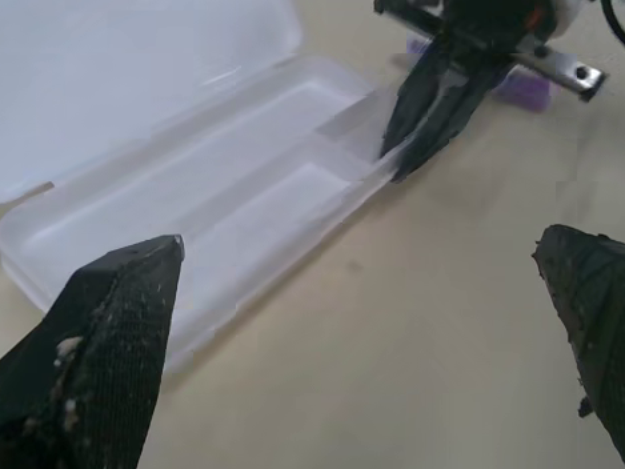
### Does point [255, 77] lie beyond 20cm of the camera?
yes

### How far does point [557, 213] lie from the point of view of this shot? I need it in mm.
about 301mm

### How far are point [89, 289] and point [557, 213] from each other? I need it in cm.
about 28.6cm

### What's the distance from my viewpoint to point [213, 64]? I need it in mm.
about 298mm

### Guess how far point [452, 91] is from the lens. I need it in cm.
about 25.9cm

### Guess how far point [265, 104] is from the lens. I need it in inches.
about 12.9in

